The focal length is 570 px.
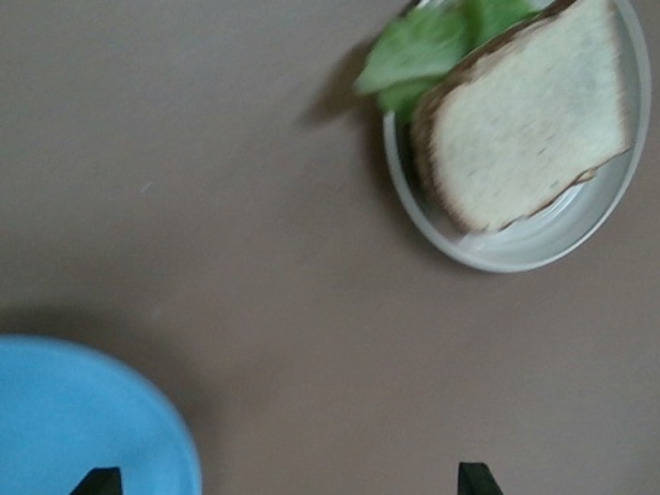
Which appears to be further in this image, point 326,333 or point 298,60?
point 326,333

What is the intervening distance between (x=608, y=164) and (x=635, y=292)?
120 millimetres

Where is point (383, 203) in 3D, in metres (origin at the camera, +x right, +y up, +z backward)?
(0.034, 0.027, -0.359)

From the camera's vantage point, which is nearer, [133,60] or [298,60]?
[133,60]

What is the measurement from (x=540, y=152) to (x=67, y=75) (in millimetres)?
261

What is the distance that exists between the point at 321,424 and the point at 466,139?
201 millimetres

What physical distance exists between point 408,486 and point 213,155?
27.0 centimetres

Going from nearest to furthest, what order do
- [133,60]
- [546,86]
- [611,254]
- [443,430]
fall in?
[133,60]
[546,86]
[443,430]
[611,254]

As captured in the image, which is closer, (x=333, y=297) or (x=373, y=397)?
(x=333, y=297)

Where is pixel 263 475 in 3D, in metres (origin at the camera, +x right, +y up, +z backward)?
(-0.043, -0.147, -0.360)

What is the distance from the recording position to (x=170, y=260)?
31.5 centimetres

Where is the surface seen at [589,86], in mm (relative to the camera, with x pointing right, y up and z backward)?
(151, 93, -330)

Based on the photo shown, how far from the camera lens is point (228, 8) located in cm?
30.4

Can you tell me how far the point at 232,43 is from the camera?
30.8 cm

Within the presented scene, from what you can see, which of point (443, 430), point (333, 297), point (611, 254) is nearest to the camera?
point (333, 297)

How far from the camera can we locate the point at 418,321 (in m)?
0.382

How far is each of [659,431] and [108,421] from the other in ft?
1.508

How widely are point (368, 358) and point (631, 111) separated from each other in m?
0.252

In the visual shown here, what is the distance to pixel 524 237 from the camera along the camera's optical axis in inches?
15.33

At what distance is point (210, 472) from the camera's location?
0.346m

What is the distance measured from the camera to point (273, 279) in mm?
339

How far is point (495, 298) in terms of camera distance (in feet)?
1.322

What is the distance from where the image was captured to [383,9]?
1.105 feet
